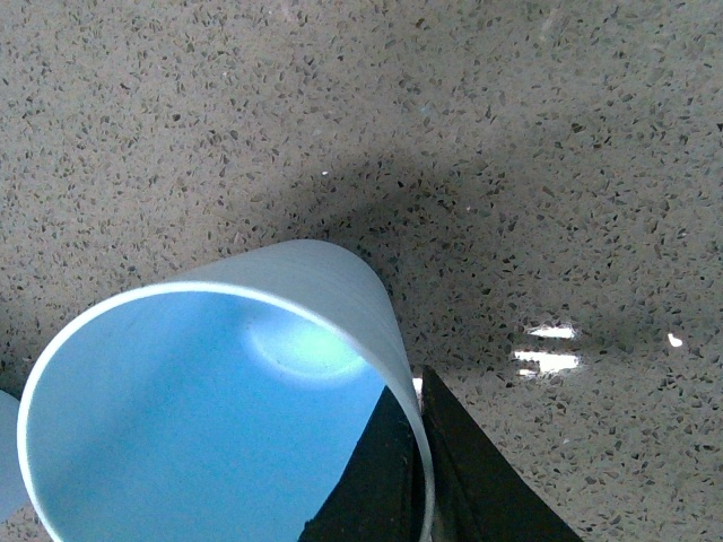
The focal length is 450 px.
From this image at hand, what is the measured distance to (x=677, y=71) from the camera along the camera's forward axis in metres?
0.133

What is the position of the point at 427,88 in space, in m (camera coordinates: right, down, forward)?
(0.021, -0.062, 0.147)

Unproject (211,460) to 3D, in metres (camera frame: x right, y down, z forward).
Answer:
(-0.041, 0.050, 0.122)

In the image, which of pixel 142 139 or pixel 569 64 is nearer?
pixel 569 64

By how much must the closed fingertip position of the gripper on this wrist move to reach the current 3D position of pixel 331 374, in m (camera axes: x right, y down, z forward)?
(-0.019, 0.013, 0.062)

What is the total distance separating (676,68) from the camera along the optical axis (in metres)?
0.133

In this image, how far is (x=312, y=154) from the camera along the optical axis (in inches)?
6.15

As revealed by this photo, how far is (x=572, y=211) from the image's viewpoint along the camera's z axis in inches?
5.60

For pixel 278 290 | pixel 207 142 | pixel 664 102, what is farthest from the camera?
pixel 207 142

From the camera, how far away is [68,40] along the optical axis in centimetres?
17.0

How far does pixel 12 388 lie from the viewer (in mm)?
193

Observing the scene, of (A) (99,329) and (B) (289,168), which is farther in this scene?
(B) (289,168)

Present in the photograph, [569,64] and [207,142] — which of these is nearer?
[569,64]

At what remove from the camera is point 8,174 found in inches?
7.15

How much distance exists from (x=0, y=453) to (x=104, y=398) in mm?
116

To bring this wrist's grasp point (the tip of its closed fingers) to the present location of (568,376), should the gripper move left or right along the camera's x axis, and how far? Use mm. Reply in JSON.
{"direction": "right", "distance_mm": 60}

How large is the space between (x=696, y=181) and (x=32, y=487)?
0.603ft

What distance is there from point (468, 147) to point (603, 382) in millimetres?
89

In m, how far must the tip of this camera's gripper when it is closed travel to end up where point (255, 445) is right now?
0.060

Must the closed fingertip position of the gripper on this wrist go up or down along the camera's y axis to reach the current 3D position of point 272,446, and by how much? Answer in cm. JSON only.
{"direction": "down", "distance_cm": 2.9}

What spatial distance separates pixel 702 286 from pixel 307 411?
13.1cm

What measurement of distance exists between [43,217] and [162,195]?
0.181 feet

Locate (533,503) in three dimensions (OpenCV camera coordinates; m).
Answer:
(0.024, 0.032, 0.062)

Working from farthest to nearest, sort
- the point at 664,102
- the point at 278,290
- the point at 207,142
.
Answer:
the point at 207,142 > the point at 664,102 > the point at 278,290

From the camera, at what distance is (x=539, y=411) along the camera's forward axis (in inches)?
5.94

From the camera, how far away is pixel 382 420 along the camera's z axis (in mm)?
79
